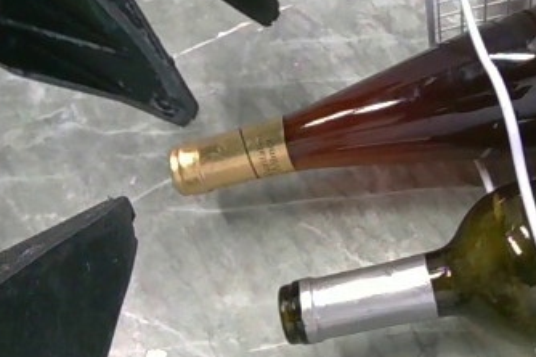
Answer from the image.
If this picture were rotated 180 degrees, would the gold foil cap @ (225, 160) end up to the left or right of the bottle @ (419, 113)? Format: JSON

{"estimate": "right"}

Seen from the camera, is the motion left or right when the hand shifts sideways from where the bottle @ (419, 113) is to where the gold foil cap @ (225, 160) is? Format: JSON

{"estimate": "left"}

